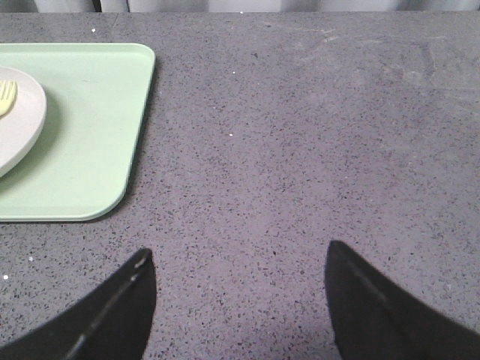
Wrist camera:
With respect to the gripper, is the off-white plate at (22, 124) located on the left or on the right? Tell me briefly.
Left for the off-white plate at (22, 124).

